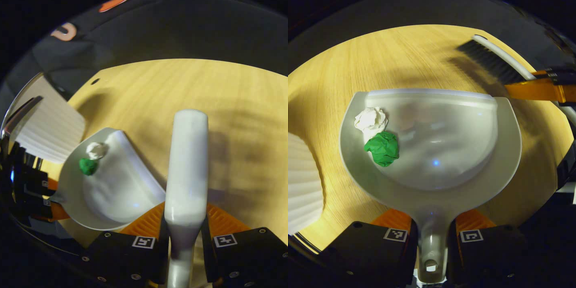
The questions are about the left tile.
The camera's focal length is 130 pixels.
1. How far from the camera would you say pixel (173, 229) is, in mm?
Approximately 92 millimetres.
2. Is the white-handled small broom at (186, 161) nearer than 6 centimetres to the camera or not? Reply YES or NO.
NO.
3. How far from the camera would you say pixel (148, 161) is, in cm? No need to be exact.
Approximately 23 centimetres.
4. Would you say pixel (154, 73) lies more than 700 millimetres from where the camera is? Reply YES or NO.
NO.
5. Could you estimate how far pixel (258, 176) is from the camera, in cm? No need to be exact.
Approximately 13 centimetres.
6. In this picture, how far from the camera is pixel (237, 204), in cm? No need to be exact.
Approximately 13 centimetres.
